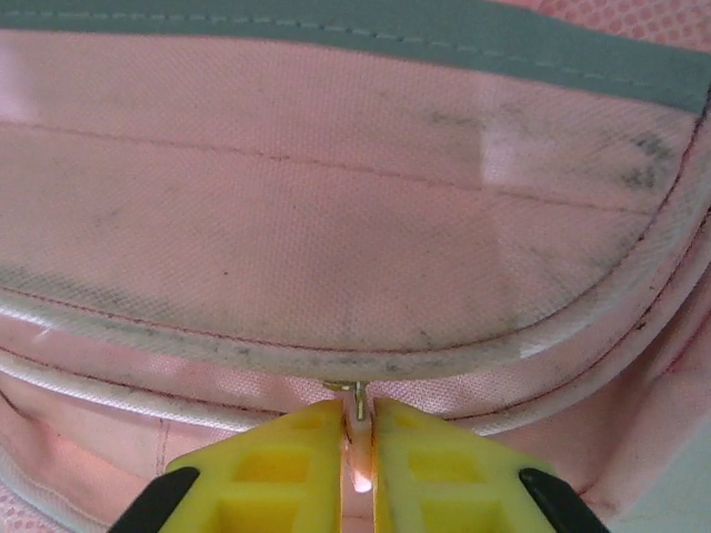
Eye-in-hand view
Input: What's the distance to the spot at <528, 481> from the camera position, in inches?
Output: Roughly 2.4in.
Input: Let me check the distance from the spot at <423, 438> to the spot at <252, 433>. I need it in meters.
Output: Close to 0.029m.
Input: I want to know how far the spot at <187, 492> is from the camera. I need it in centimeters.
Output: The depth is 5.8cm.
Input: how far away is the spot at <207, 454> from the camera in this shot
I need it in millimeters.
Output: Somewhere near 68mm.
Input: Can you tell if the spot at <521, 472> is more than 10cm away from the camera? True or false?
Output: false
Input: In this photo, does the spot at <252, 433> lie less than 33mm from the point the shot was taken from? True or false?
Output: false
